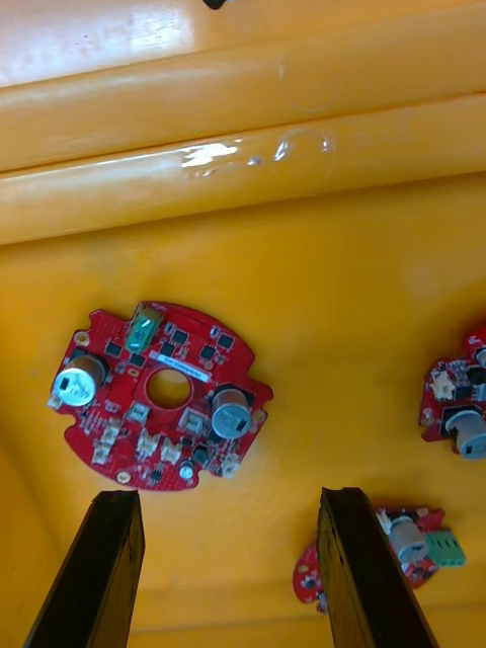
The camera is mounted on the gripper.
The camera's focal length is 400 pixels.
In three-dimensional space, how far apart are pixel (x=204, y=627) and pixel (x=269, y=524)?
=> Around 0.106 meters.
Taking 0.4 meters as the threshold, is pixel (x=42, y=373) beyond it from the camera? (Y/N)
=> N.
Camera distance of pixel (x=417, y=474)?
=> Around 0.201 meters.
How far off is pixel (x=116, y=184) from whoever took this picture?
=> Around 0.086 meters.
